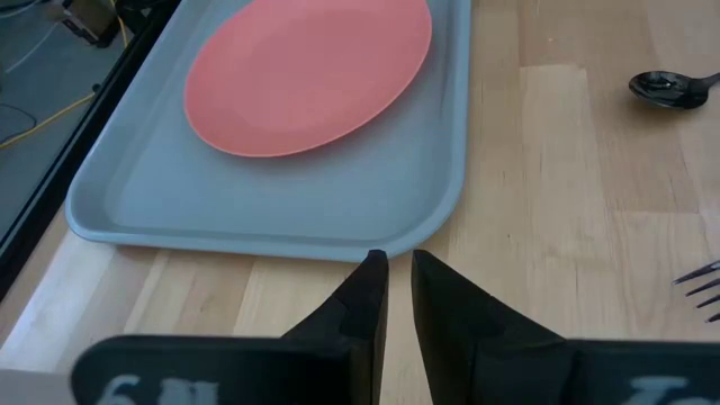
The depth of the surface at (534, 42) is 31.0 centimeters.
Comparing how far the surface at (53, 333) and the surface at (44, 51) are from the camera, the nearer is the surface at (53, 333).
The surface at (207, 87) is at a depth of 38.0 centimeters.
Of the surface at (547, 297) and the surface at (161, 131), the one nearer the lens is the surface at (547, 297).
